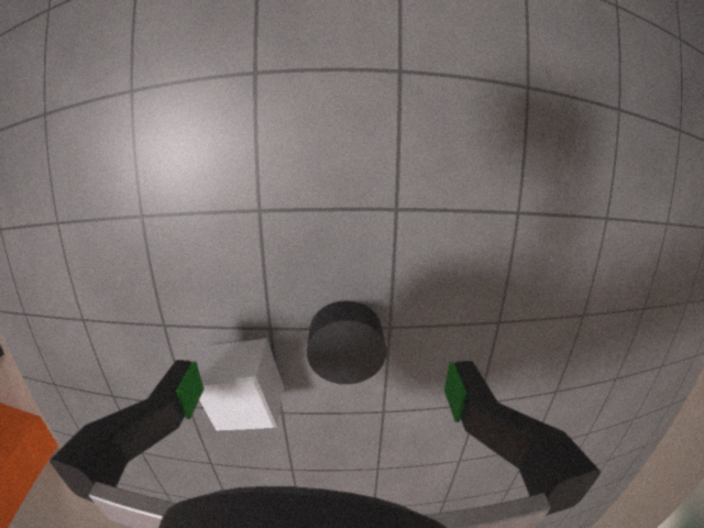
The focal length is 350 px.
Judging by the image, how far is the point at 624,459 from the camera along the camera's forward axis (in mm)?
243

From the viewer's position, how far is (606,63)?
0.394 feet

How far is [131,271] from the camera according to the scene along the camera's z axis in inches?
5.89

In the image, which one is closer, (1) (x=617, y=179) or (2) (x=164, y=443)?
(1) (x=617, y=179)

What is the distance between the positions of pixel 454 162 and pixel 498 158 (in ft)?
0.067

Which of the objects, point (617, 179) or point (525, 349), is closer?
point (617, 179)

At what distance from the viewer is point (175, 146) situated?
0.427ft

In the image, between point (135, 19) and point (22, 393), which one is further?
point (22, 393)

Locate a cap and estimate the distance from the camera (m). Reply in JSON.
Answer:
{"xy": [345, 343], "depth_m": 0.147}

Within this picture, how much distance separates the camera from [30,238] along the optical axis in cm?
13.9

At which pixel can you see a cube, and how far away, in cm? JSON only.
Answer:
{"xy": [241, 385], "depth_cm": 13.7}

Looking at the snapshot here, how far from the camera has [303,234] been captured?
5.80 inches

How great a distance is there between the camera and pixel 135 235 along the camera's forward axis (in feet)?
0.470

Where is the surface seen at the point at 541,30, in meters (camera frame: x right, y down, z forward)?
(0.083, -0.103, 0.116)

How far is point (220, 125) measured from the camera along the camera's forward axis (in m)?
0.129

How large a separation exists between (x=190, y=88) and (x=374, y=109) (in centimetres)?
7.6

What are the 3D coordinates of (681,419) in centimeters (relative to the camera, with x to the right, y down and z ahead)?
(225.3, 106.4, 149.6)

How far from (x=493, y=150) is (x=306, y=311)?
0.110m

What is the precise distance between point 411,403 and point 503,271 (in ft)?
0.289
